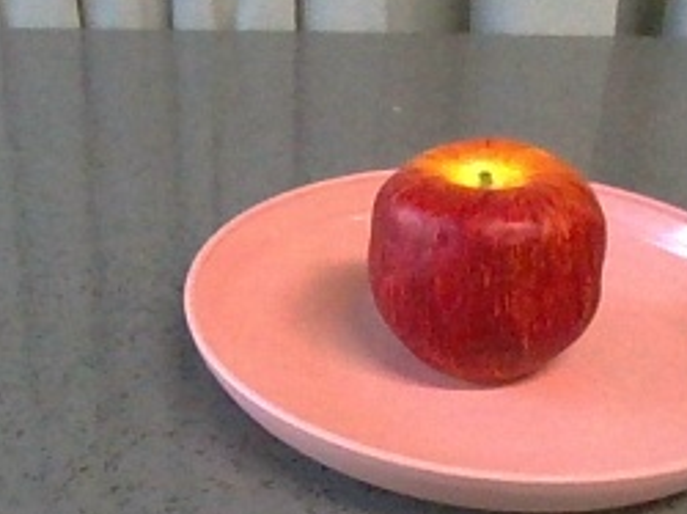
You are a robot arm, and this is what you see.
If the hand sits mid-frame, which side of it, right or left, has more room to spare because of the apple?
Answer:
Left.
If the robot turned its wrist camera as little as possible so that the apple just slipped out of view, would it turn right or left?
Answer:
Left.
